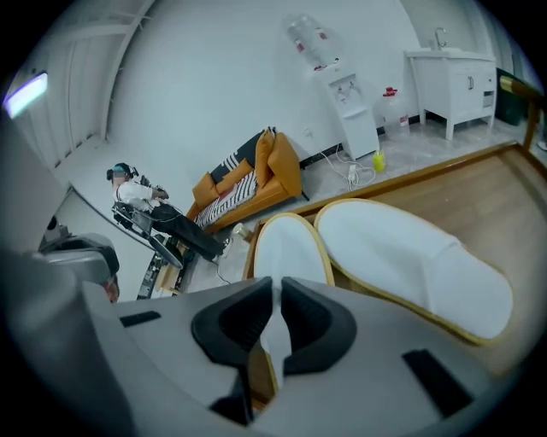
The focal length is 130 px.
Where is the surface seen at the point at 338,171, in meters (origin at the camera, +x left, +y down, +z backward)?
(-0.606, -0.447, -1.172)

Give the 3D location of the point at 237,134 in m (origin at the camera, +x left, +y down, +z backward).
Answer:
(0.456, -0.929, -1.284)

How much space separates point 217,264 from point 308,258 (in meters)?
1.66

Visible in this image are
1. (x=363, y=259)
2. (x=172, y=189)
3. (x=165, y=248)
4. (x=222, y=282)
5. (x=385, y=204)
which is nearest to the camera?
(x=363, y=259)

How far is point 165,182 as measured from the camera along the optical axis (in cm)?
185.1

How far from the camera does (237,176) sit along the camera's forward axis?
147.3 cm

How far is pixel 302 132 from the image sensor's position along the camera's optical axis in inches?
48.45

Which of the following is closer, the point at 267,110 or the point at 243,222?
the point at 267,110

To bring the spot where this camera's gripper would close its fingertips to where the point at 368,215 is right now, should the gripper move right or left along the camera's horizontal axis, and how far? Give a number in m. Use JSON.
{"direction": "right", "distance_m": 0.122}

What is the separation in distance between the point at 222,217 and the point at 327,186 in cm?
115.7

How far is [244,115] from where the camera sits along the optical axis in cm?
112.1

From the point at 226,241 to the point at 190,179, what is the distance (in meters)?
1.22

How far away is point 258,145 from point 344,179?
0.80 metres

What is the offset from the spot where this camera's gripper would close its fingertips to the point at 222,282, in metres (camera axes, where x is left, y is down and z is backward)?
(0.583, 0.676, -1.129)

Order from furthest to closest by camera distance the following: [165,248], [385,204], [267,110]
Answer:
[267,110] > [165,248] > [385,204]

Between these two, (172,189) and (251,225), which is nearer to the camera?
(251,225)

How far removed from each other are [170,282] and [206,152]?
191.3cm

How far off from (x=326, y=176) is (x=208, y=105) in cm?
148.2

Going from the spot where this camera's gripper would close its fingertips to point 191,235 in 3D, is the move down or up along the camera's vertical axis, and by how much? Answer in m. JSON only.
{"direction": "down", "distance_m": 0.155}

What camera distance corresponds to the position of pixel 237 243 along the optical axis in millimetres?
1473

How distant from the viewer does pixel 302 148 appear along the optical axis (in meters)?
1.38

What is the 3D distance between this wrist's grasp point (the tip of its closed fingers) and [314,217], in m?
0.14

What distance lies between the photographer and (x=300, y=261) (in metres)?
0.14

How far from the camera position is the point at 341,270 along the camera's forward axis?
129 millimetres

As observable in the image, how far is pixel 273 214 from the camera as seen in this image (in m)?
1.37

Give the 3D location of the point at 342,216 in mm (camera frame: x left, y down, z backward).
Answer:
(-82, 1, -151)
